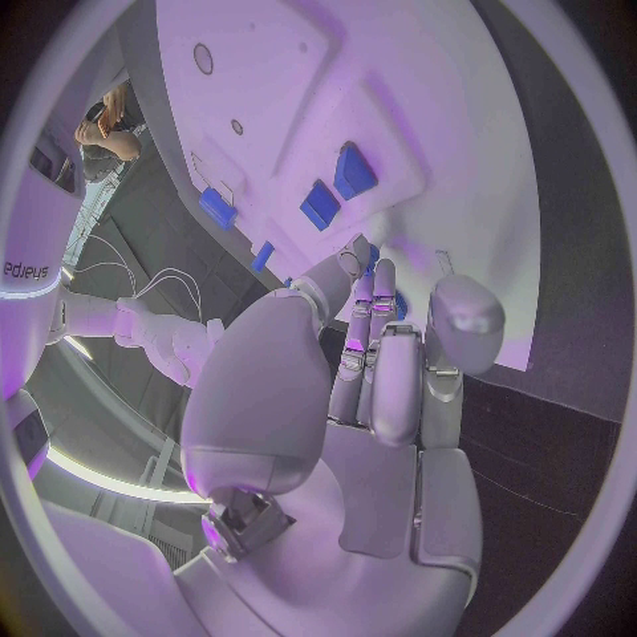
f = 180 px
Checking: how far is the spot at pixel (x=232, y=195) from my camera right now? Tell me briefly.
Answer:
About 176mm from the camera.
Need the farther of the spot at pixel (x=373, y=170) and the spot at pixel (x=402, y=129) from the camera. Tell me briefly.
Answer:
The spot at pixel (x=373, y=170).
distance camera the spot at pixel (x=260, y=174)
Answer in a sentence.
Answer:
It's roughly 144mm from the lens.
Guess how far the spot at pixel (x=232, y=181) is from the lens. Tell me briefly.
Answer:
Somewhere near 164mm.
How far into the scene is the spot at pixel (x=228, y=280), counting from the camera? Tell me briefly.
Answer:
Looks like 1161mm.
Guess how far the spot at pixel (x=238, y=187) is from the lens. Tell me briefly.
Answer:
Close to 172mm.
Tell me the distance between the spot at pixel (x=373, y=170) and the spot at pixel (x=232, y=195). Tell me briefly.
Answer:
Best guess: 170mm.
